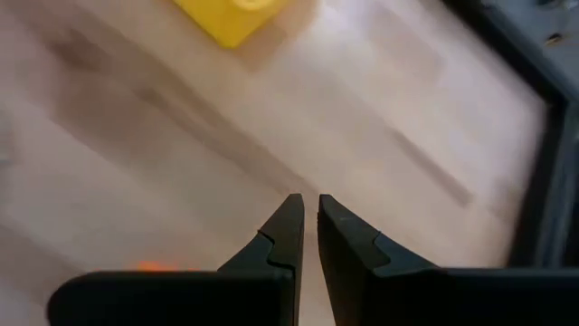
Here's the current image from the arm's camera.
**Question:** Is the yellow bin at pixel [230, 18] less than 51mm from where the fingers end?
**Answer:** No.

